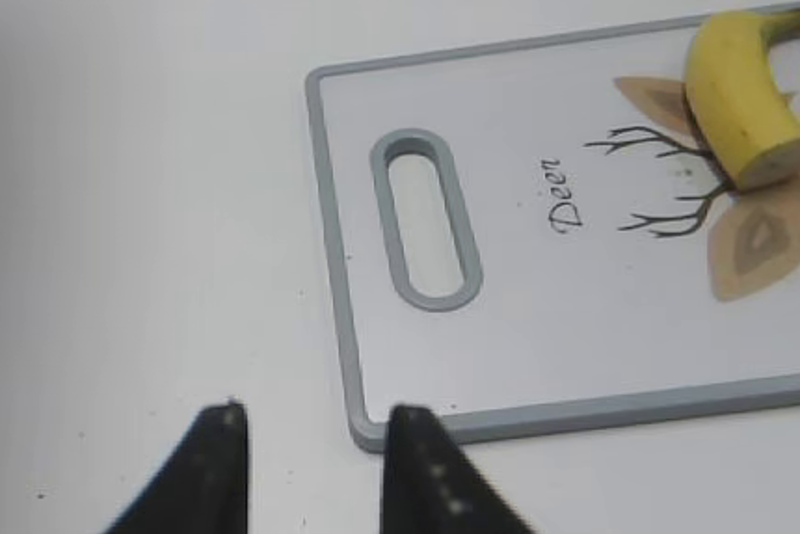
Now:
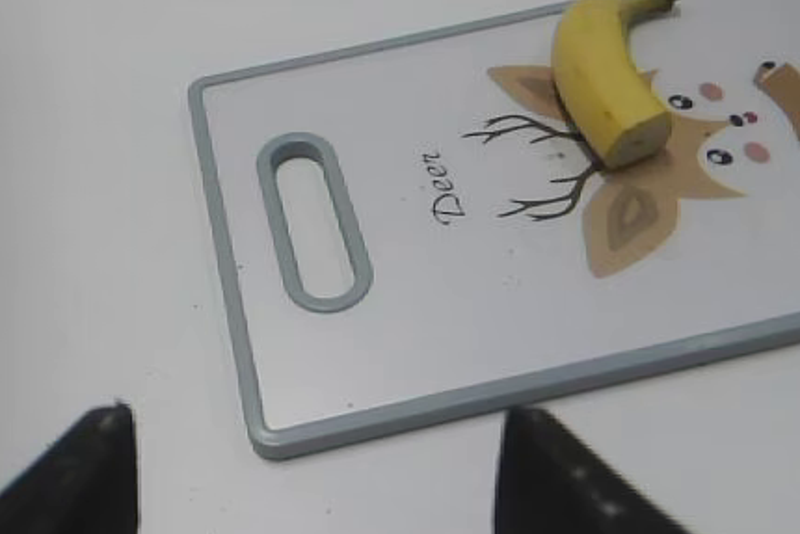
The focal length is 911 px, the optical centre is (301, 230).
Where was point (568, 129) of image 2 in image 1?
[697, 146]
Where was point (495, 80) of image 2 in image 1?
[622, 91]
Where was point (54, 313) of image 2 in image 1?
[163, 287]
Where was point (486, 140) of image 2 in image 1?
[609, 150]
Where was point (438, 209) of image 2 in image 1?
[554, 217]
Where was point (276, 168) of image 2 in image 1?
[389, 163]
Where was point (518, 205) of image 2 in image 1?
[639, 220]
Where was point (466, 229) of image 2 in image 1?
[583, 240]
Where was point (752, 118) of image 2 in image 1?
out of view
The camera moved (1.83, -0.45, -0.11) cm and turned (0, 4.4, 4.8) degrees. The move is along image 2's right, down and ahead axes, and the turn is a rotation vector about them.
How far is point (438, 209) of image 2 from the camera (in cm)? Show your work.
In image 1: (554, 217)
Lens distortion: small
Without the rotation = (554, 217) rotated by (0, -4.4, -4.8) degrees = (478, 199)
Parallax in x = 478 - 438 = 40 px
Pixels from centre = 478 - 301 = 177 px
Depth = (focal length × move right - pixels from centre × move ahead) / parallax = (911 × 1.83 - 177 × (-0.11)) / 40 = (1667.13 - (-19.47)) / 40 = 1686.6 / 40 = 42.2 cm
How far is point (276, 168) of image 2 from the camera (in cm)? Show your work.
In image 1: (389, 163)
Lens distortion: small
Without the rotation = (389, 163) rotated by (0, -4.4, -4.8) degrees = (313, 159)
Parallax in x = 313 - 276 = 37 px
Pixels from centre = 313 - 301 = 12 px
Depth = (focal length × move right - pixels from centre × move ahead) / parallax = (911 × 1.83 - 12 × (-0.11)) / 37 = (1667.13 - (-1.32)) / 37 = 1668.45 / 37 = 45.1 cm
